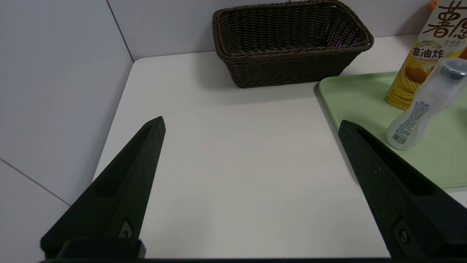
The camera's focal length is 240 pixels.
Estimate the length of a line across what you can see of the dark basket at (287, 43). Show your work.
Actual size ≈ 29.5 cm
Edges: (215, 50), (371, 34)
Size in the image = √((371 − 215)² + (50 − 34)²) = 157 px
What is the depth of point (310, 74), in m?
0.492
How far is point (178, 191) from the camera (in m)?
0.367
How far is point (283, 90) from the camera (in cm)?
50.7
